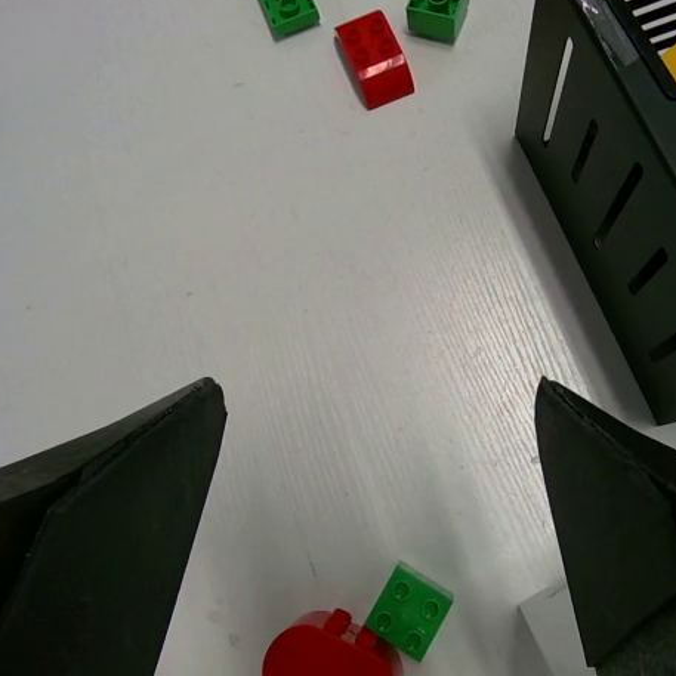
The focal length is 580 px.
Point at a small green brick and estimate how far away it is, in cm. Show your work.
Location: (410, 610)
Edge pixels: (392, 643), (428, 579)
Size in pixels = √((428 − 392)² + (643 − 579)²) = 73 px
Physical size ≈ 3.3 cm
Depth = focal length × physical size ÷ size in pixels = 580 × 3.3 ÷ 73 = 26.2 cm
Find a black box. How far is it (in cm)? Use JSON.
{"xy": [657, 181], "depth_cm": 20.9}
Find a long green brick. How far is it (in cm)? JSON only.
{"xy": [302, 11], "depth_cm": 37.9}
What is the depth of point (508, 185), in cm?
34.3
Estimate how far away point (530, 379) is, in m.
0.313
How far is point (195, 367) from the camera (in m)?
0.332
